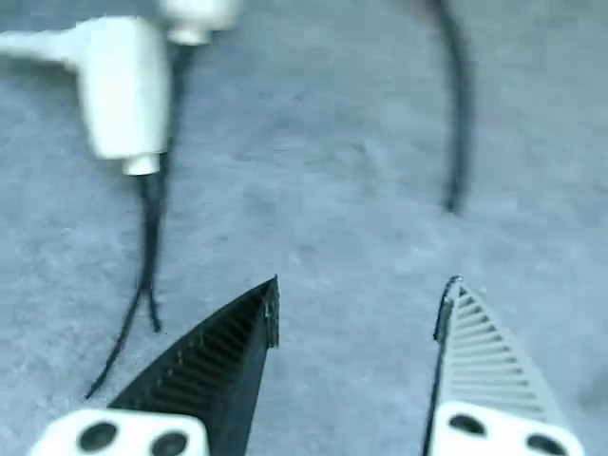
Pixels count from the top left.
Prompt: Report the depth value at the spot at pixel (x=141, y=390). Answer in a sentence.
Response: The camera is separated from the spot at pixel (x=141, y=390) by 84 mm.

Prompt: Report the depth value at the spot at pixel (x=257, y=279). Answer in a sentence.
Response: The camera is separated from the spot at pixel (x=257, y=279) by 196 mm.

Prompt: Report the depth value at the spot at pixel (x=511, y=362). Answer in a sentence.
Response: The camera is separated from the spot at pixel (x=511, y=362) by 91 mm.

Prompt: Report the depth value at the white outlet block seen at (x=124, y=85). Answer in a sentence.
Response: The camera is separated from the white outlet block seen at (x=124, y=85) by 152 mm.

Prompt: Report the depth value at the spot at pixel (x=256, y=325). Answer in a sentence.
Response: The camera is separated from the spot at pixel (x=256, y=325) by 108 mm.

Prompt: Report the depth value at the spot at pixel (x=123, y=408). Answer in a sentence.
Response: The camera is separated from the spot at pixel (x=123, y=408) by 79 mm.

